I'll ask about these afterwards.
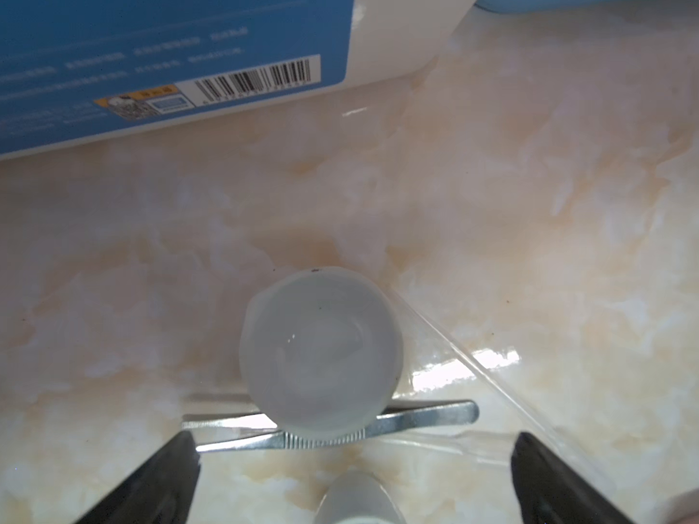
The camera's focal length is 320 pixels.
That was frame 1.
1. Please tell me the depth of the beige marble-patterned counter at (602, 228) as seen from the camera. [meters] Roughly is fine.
It's 0.16 m away.
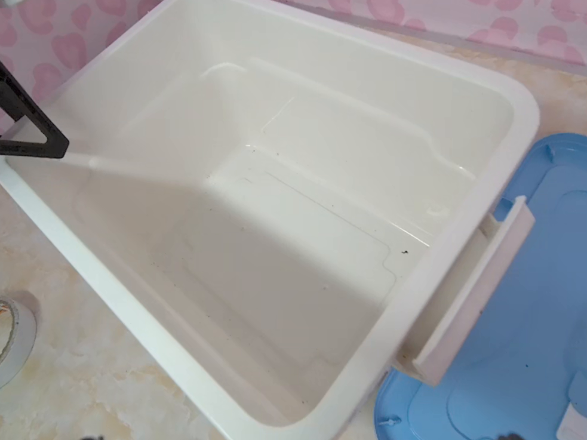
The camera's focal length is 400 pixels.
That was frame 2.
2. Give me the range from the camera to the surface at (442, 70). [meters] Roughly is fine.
Close to 0.25 m.
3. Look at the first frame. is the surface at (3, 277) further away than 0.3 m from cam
No
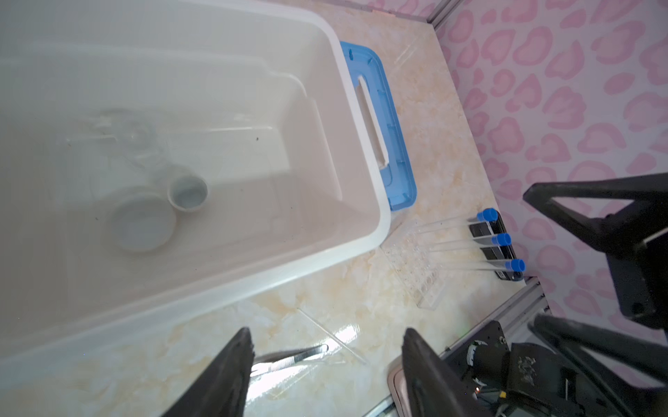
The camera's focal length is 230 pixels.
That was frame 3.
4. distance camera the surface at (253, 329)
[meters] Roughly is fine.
Looks like 0.31 m.
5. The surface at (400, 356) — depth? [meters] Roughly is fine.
Depth: 0.40 m.
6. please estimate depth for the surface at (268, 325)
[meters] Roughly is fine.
Roughly 0.32 m from the viewpoint.
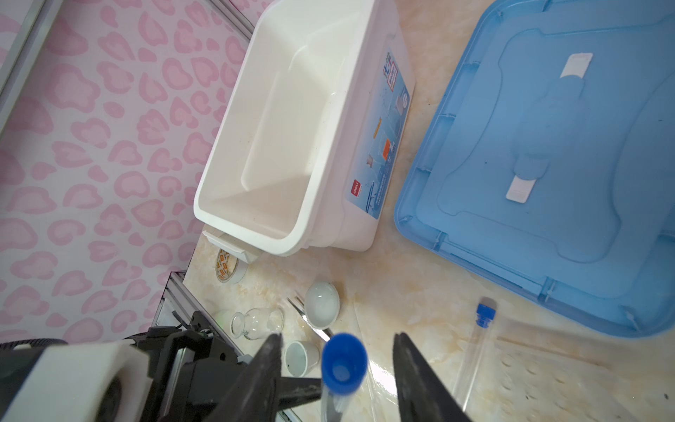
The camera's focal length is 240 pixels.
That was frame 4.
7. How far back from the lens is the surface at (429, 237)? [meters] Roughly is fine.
It's 0.30 m away.
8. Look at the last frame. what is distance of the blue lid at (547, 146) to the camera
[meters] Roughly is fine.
0.25 m, roughly.
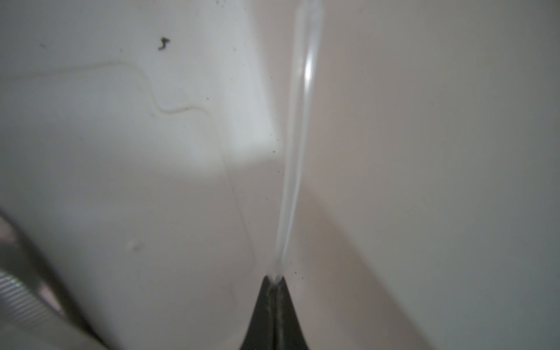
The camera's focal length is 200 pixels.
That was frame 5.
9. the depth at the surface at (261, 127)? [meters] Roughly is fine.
I'd say 0.10 m.
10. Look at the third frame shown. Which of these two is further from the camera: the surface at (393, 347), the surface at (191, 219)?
That's the surface at (393, 347).
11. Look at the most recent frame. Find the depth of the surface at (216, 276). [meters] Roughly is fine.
About 0.11 m.
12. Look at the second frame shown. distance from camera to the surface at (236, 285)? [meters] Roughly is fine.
I'd say 0.40 m.
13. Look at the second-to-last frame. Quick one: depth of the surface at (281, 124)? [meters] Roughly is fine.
Close to 0.42 m.
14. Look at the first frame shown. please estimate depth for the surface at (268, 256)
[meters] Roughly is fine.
Maybe 0.15 m.
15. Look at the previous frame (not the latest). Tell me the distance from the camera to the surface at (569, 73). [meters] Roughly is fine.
Approximately 0.26 m.
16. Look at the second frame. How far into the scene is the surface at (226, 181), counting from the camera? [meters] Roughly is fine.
Somewhere near 0.47 m.
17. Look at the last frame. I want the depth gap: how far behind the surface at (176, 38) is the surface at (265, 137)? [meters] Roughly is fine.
Just about 0.03 m.
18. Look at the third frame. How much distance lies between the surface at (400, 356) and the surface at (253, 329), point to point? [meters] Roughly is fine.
0.25 m or so.
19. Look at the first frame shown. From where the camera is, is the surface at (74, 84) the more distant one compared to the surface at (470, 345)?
No
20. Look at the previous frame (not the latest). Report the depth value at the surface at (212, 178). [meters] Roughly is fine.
Around 0.35 m.
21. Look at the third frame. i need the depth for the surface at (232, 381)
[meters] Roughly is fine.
The camera is 0.08 m from the surface at (232, 381).
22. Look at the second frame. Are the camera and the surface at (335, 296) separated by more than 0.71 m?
No
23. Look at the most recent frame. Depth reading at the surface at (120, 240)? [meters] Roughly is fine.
Somewhere near 0.09 m.
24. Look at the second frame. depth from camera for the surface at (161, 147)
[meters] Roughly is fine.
Roughly 0.41 m from the viewpoint.
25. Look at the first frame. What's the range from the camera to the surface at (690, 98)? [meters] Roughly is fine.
0.16 m or so.
